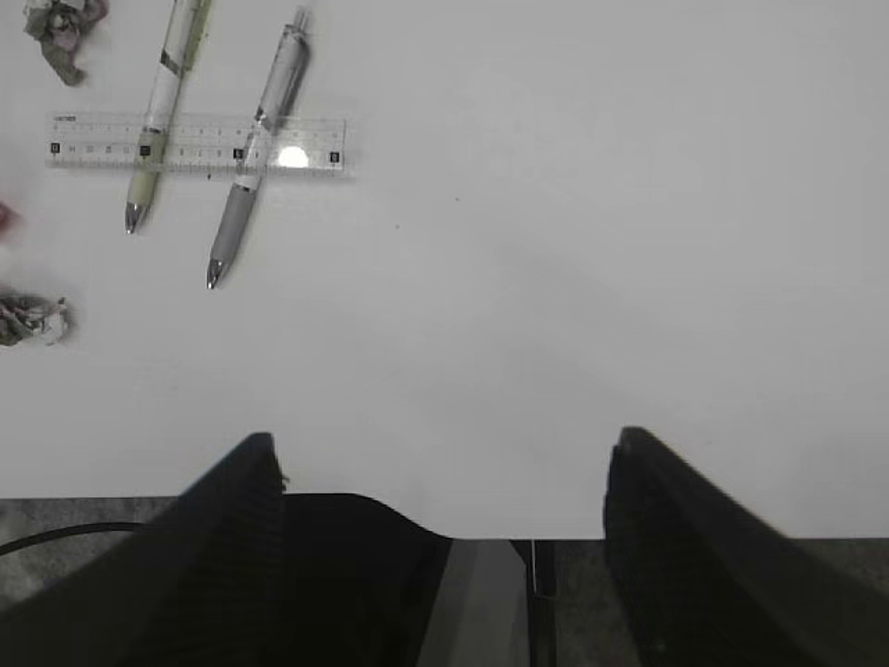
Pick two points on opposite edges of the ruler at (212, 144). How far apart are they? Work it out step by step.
True span ≈ 15.8 cm
Edge pixels: (48, 138), (344, 149)
Apparent span = √((344 - 48)² + (149 - 138)²) = 296 px
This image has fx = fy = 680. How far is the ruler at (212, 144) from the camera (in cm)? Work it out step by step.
Depth = focal length · true span / apparent span = 680 · 15.8 / 296 = 36.3 cm
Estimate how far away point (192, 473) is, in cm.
36.7
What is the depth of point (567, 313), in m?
0.337
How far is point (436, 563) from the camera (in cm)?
78.4
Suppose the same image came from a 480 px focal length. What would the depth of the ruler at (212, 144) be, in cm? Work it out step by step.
Depth = focal length · true span / apparent span = 480 · 15.8 / 296 = 25.6 cm
